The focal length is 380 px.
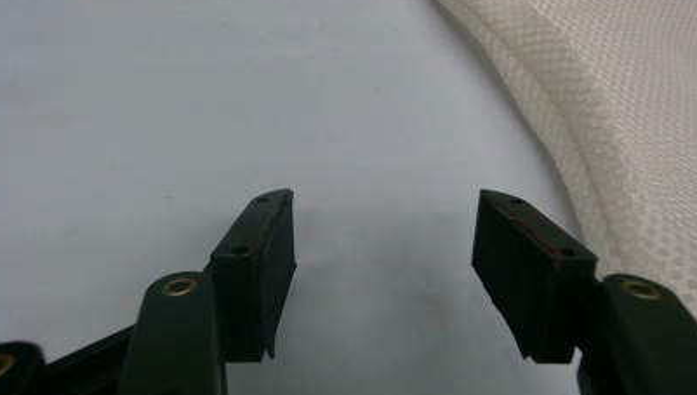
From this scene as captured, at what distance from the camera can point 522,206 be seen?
89 millimetres

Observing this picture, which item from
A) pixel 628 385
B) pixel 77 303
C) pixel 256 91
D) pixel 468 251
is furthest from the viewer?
pixel 256 91

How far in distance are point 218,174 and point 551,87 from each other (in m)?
0.137

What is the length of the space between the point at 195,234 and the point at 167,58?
8.9cm

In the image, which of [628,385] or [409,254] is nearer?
[628,385]

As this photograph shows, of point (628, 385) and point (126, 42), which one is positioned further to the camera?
point (126, 42)

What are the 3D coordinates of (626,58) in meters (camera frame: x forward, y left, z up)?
(0.186, -0.138, 0.069)

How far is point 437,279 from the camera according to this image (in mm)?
119

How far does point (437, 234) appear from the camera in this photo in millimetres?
128

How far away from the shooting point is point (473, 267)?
120mm

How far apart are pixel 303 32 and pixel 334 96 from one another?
0.153 feet

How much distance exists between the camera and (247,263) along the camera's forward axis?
0.068 metres

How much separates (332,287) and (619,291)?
2.82 inches

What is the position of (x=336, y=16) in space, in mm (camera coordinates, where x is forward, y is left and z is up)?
(193, 6, 93)

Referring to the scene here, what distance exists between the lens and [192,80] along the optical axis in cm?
15.6

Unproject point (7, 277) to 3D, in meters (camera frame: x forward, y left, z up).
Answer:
(0.105, 0.095, -0.022)

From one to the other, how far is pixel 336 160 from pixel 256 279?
7.9 cm

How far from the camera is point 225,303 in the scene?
0.069 m

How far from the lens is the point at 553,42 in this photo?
0.513 feet

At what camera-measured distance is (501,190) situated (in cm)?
14.1

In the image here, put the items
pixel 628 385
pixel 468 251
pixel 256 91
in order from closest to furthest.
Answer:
pixel 628 385 → pixel 468 251 → pixel 256 91

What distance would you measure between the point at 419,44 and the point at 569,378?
154 millimetres
